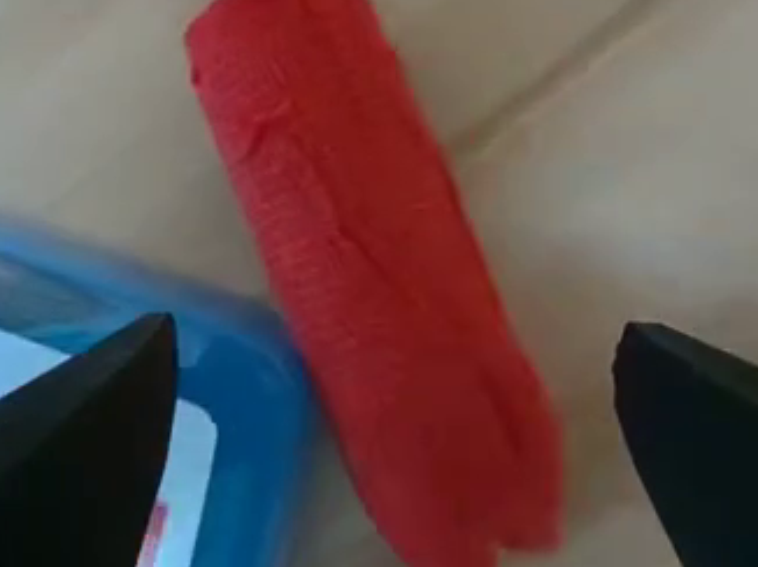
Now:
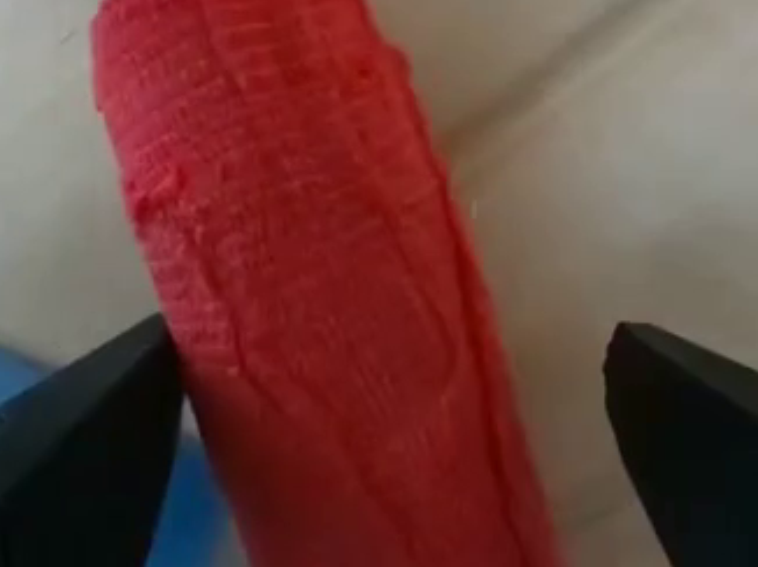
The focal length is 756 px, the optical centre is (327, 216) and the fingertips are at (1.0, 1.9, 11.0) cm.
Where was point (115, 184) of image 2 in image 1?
[216, 154]
